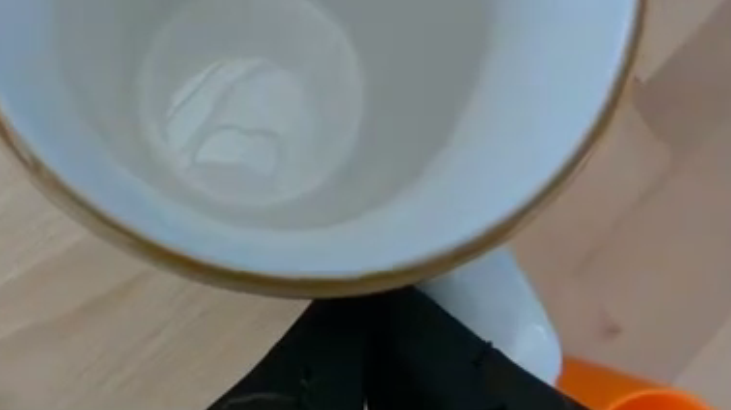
depth to point column 730, row 298 (inches):
15.8
point column 497, row 374 depth estimate (inches):
2.7
camera distance difference point column 691, row 184 vs point column 583, row 97 (inches):
12.3
estimated depth of point column 583, row 217 (inches):
14.9
Euclidean point column 588, row 376–point column 80, row 248 (inches):
10.4
depth of point column 588, row 376 (inches):
13.2
estimated depth of point column 80, row 248 (inches):
6.9
